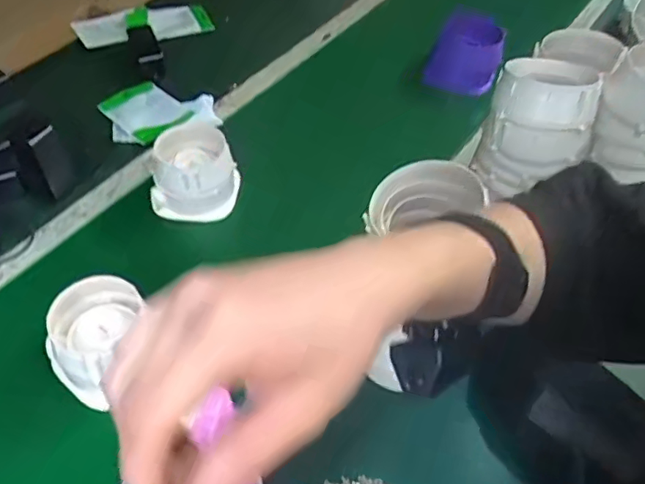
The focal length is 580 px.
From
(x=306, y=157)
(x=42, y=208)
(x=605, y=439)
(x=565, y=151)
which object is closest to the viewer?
(x=605, y=439)

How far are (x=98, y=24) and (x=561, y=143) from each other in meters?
0.952

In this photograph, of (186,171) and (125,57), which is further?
(125,57)

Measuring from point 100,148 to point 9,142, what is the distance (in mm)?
136

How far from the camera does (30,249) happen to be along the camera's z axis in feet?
2.791

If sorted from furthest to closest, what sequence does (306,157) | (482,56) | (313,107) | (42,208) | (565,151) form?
(306,157), (313,107), (482,56), (42,208), (565,151)

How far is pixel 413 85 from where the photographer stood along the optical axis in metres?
1.374

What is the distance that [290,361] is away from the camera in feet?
0.671

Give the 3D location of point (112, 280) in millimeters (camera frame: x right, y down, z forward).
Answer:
(-264, 48, 717)

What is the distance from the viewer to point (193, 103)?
104.2 centimetres

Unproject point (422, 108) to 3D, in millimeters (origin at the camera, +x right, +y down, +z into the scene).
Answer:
(250, -336, 1475)

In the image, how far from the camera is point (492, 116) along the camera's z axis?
2.432 feet

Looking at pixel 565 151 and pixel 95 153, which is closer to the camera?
pixel 565 151

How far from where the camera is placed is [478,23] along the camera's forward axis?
3.663 ft

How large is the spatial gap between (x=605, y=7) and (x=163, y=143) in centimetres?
100.4

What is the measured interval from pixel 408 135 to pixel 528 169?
2.659 feet

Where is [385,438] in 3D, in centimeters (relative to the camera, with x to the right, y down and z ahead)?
(8.2, 26.0, 77.6)

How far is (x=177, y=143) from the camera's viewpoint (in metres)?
0.927

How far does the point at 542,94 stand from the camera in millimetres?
700

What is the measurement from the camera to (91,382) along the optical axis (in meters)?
0.683

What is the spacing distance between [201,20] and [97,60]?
0.824 ft

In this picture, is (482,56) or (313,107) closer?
(482,56)

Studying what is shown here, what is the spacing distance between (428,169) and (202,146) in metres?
0.450
